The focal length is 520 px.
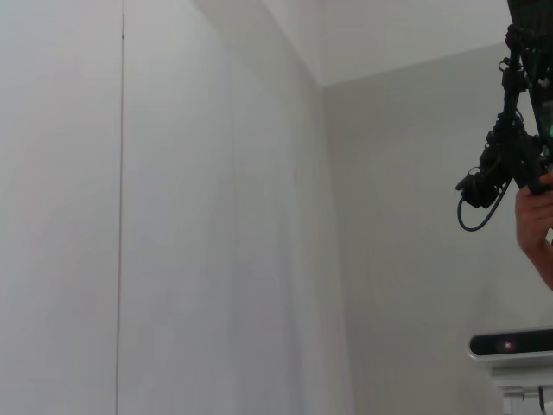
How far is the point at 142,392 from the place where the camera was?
0.690 meters

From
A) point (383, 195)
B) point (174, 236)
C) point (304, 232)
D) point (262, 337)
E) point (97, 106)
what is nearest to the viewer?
point (97, 106)

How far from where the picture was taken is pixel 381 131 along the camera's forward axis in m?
1.801

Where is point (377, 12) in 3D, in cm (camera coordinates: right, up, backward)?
(38.4, 71.4, -191.6)

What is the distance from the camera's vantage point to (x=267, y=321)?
1098mm

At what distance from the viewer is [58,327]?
57.9 centimetres

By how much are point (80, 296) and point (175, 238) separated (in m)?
0.228

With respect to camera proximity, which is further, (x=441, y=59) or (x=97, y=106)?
(x=441, y=59)

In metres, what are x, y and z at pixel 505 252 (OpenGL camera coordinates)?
(0.701, -0.129, -1.590)

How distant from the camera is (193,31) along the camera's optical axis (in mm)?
1019

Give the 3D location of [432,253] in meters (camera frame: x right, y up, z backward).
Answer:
(0.505, -0.137, -1.652)

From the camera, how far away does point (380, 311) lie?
5.438 ft

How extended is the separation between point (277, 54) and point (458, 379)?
3.521 ft

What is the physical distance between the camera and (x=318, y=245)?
153.5 centimetres

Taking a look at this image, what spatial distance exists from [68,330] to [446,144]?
4.666 feet

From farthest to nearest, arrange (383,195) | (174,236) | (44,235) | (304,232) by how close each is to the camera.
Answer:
(383,195), (304,232), (174,236), (44,235)

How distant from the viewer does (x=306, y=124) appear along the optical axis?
163.9cm

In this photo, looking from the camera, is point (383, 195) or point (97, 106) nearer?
point (97, 106)

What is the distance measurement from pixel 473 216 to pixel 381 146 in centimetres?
37.7

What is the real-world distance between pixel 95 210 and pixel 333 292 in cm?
104.7

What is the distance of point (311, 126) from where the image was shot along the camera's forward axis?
66.39 inches

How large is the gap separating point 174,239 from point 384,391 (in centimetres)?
104.7

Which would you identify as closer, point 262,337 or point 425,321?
point 262,337
